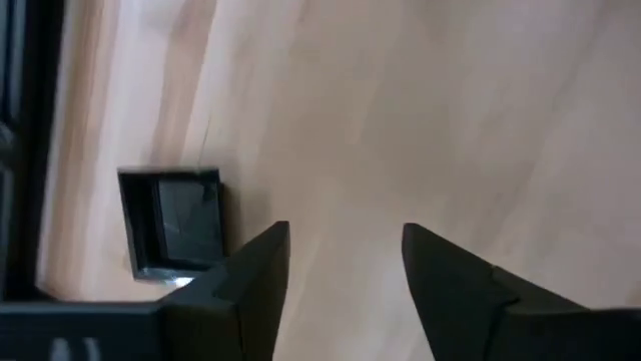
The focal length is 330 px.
(1) What's the lateral misalignment of the square plate seen at (176, 221) relative to the jaws?
Solution: left: 9.4 centimeters
(2) tcp to the square plate seen at (176, 221) along the approach axis, how far
Solution: 6.9 centimeters
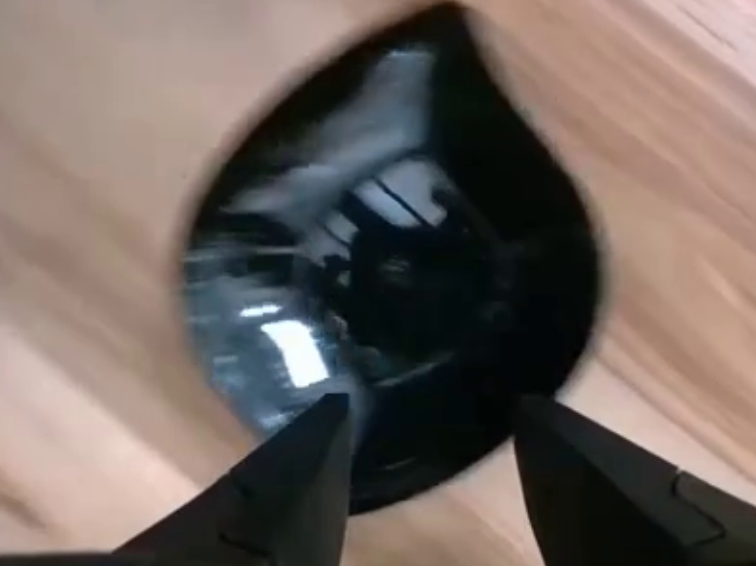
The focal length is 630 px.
(3) What's the lateral misalignment of the teardrop-shaped mini plate seen at (400, 338) relative to the jaws?
Solution: left: 0.6 centimeters
(4) tcp to the teardrop-shaped mini plate seen at (400, 338) along the approach axis, how far
Solution: 2.9 centimeters
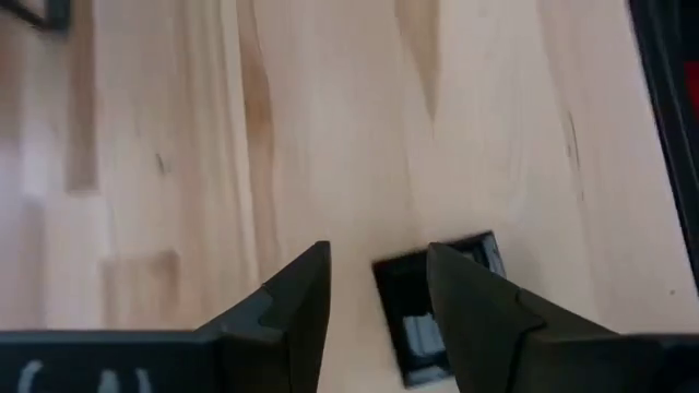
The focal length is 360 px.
(5) What's the lateral misalignment of the square black mini plate seen at (410, 294) relative to the jaws?
Solution: right: 2.0 centimeters
(6) tcp to the square black mini plate seen at (410, 294) along the approach axis, how far
Solution: 6.3 centimeters
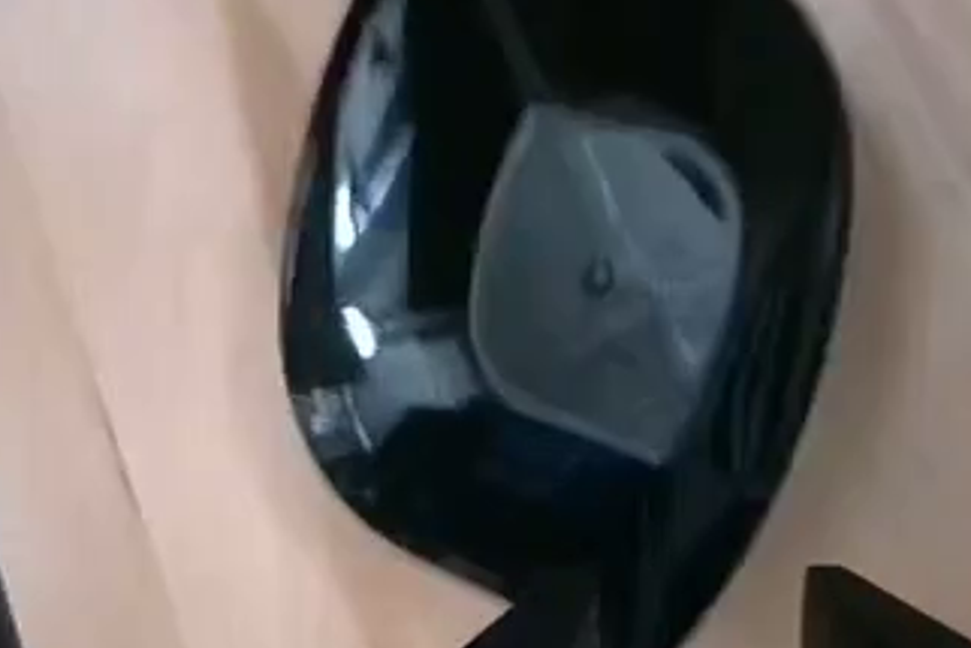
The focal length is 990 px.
(7) What's the lateral misalignment of the rounded glossy black mini plate seen at (574, 287) relative to the jaws?
Solution: left: 1.5 centimeters
(8) tcp to the rounded glossy black mini plate seen at (574, 287) along the approach axis, how far
Solution: 2.4 centimeters
